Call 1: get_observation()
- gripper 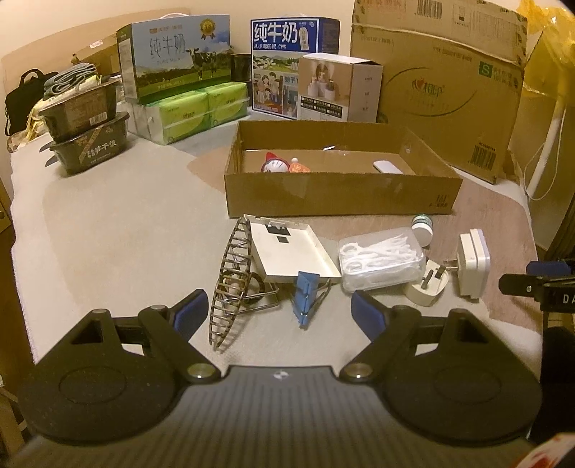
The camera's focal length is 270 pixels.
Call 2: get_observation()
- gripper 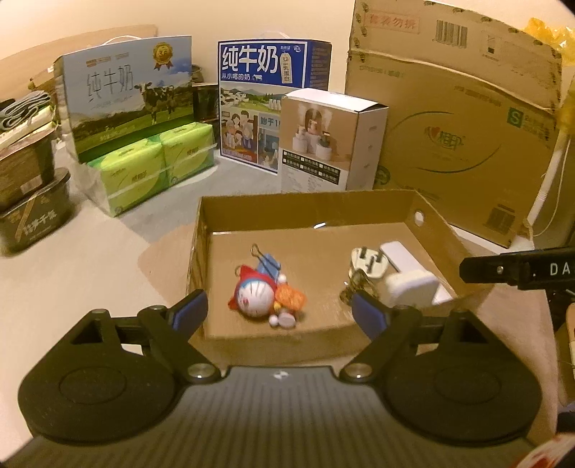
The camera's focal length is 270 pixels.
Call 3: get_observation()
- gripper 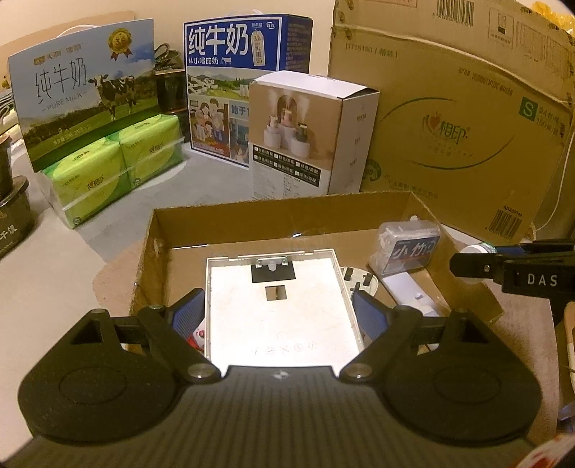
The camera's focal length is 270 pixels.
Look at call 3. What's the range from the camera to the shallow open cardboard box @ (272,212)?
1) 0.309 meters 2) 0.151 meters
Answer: 1
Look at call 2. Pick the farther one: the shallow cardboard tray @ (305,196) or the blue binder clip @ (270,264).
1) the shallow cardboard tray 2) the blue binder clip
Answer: 1
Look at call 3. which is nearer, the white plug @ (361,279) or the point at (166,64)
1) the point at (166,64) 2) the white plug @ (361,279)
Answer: 2
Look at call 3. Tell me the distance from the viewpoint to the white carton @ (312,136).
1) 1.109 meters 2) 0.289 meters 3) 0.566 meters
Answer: 2
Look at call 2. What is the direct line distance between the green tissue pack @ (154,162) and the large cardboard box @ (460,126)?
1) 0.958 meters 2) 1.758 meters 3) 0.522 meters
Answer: 3
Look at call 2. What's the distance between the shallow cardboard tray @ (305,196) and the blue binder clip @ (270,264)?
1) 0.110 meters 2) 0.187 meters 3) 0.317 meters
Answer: 1
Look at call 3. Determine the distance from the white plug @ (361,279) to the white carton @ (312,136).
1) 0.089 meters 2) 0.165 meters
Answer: 2
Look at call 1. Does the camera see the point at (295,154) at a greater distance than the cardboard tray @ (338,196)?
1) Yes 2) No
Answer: 1
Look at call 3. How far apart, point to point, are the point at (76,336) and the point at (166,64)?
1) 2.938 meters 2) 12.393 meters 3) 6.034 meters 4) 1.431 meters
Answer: 4
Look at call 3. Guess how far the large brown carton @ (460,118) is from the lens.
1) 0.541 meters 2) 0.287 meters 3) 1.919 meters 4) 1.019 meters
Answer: 2
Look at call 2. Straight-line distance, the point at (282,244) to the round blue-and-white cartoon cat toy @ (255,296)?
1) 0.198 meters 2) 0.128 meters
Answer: 2
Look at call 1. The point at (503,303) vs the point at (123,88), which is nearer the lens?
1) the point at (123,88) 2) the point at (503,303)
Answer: 2
